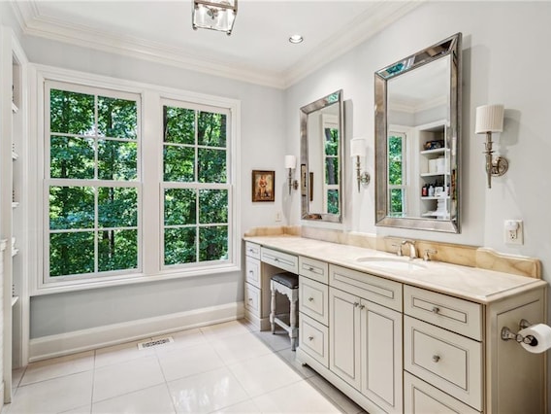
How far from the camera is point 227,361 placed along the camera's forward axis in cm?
255

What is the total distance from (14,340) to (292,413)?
85.8 inches

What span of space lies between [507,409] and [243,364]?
1.73m

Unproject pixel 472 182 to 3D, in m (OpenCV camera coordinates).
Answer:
(1.18, -0.15, 1.90)

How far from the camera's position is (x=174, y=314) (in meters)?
3.13

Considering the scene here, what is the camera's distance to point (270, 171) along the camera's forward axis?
364 cm

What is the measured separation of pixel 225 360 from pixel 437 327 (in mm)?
1731

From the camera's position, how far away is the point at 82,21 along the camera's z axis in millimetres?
2568

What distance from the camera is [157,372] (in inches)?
94.1

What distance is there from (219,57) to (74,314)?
2734mm

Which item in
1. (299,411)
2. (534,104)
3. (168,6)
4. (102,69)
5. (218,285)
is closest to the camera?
(534,104)

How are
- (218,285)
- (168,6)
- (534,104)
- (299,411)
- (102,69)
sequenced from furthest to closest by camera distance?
(218,285) > (102,69) > (168,6) > (299,411) > (534,104)

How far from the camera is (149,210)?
3.00 metres

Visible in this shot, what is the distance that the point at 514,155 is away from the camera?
1699 mm

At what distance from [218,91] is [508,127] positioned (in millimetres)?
2610

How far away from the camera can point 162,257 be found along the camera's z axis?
309 cm

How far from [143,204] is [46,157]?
84cm

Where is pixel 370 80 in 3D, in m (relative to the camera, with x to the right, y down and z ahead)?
(0.78, -1.04, 2.59)

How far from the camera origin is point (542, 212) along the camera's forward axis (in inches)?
63.1

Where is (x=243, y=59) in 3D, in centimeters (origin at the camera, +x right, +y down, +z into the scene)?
(-33, -151, 326)

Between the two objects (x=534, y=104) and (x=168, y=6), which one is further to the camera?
(x=168, y=6)

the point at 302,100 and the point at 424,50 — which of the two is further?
the point at 302,100

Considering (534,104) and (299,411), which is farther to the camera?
(299,411)
